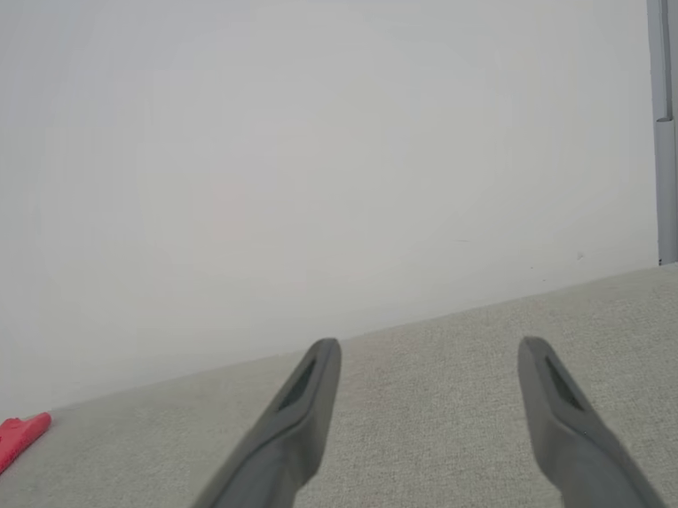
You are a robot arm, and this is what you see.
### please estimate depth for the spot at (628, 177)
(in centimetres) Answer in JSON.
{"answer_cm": 49.8}

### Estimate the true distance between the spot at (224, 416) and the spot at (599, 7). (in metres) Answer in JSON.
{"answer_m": 0.576}

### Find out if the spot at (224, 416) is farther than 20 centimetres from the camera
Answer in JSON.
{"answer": true}

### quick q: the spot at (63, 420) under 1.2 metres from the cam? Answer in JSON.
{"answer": true}

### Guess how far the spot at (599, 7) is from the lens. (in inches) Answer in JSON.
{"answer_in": 17.5}

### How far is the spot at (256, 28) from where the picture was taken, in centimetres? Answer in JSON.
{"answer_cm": 52.7}

